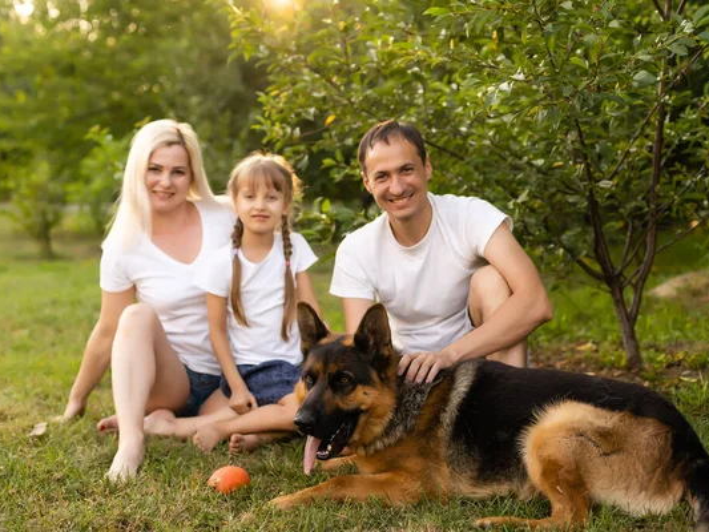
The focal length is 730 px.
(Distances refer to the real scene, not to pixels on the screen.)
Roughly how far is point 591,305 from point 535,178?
309cm

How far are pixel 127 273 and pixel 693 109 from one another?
12.7ft

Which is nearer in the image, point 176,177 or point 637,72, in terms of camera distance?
point 637,72

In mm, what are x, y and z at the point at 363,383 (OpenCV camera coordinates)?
(45, 564, 3486)

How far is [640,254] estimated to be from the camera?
8443 millimetres

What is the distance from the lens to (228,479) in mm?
3540

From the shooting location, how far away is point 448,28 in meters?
4.58

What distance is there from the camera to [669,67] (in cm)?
446

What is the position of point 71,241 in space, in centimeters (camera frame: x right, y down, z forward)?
(-757, -66, 1965)

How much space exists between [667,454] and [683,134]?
2399 mm

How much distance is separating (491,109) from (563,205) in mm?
1384

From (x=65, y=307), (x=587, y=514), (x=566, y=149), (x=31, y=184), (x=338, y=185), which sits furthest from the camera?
(x=31, y=184)

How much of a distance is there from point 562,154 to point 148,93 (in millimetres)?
13846

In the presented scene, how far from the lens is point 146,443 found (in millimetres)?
4340

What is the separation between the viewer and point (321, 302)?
9.38 m

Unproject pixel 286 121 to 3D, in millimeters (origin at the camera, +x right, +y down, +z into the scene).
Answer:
(-526, -1120, 5663)

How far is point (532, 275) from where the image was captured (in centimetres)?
393

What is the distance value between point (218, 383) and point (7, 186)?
1720cm

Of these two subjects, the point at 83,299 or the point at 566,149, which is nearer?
the point at 566,149

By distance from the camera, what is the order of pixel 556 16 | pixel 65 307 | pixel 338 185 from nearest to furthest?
pixel 556 16
pixel 65 307
pixel 338 185

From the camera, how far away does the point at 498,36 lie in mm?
4724

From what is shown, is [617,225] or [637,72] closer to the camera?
[637,72]

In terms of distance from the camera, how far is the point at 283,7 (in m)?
4.89
